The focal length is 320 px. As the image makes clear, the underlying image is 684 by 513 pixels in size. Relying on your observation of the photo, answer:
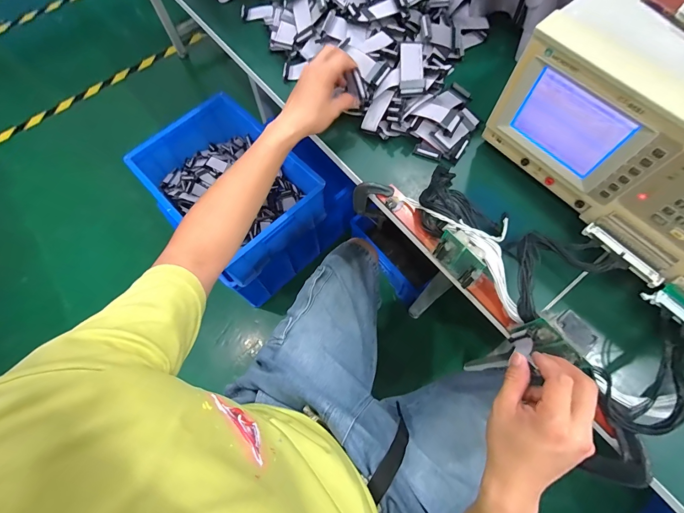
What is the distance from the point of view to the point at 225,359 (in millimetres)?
1165

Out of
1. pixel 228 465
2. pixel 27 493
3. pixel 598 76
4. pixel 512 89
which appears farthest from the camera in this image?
pixel 512 89

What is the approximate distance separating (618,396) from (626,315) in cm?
11.2

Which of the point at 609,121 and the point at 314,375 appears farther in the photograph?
the point at 314,375

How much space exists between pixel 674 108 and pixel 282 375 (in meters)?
0.563

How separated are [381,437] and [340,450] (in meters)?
0.082

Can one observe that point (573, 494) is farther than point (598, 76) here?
Yes

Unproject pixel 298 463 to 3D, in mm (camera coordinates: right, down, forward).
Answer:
(-46, 217, 330)

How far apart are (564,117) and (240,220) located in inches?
17.38

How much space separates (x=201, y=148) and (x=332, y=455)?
99.7cm

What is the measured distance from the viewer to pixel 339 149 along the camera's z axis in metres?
0.537

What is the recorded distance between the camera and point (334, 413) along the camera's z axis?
18.06 inches

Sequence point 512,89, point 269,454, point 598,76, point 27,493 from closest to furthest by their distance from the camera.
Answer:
1. point 27,493
2. point 269,454
3. point 598,76
4. point 512,89

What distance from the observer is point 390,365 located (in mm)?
1128

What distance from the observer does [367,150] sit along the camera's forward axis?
1.758 feet

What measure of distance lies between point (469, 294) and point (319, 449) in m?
0.280

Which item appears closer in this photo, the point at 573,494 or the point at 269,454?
the point at 269,454

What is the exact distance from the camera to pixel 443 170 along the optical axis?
511 mm

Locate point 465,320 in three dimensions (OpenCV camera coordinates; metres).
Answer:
(0.425, 0.221, 1.120)

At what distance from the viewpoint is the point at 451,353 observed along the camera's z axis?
1.118 metres

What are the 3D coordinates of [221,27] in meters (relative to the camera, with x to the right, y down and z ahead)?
(-0.248, -0.467, 0.668)

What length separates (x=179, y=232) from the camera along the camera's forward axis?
431 millimetres

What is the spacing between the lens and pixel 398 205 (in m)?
0.489
